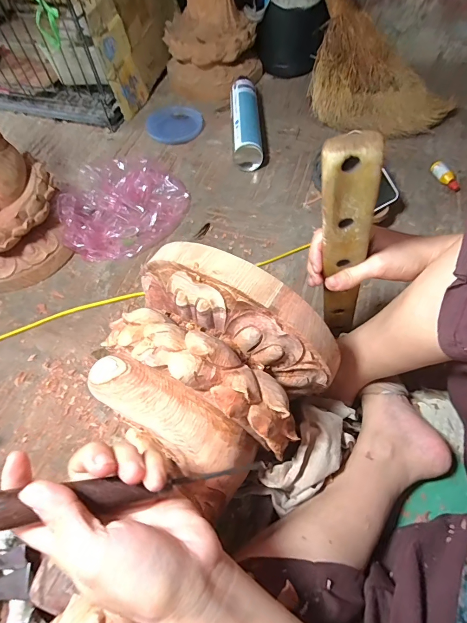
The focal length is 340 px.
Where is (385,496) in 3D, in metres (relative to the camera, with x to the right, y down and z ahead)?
(0.166, 0.201, 0.374)

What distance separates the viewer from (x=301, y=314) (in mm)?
319

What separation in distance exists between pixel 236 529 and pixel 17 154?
670 millimetres

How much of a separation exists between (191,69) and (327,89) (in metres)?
0.36

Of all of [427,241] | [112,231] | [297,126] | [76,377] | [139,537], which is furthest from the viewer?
[297,126]

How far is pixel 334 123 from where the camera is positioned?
78.6 cm

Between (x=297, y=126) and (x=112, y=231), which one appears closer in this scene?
(x=112, y=231)

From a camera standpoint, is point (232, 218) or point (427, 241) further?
point (232, 218)

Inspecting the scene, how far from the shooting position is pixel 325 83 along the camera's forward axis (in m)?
0.77

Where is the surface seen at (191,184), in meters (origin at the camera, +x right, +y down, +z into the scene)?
(-0.093, -0.279, 0.757)

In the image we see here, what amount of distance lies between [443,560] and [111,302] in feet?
1.86

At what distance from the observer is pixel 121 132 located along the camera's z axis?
2.829 ft

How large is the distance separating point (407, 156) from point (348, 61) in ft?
0.82

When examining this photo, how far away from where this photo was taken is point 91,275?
655 millimetres

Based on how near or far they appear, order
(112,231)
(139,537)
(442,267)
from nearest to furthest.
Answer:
(139,537)
(442,267)
(112,231)

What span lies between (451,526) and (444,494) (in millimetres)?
77

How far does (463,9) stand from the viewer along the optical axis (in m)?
0.83

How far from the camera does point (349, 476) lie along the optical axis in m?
0.38

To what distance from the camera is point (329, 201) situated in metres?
0.27

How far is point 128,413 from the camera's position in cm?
30.2

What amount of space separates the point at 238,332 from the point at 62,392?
360 mm

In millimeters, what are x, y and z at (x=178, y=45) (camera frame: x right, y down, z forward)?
(-134, -650, 839)

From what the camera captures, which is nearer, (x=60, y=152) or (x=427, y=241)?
(x=427, y=241)
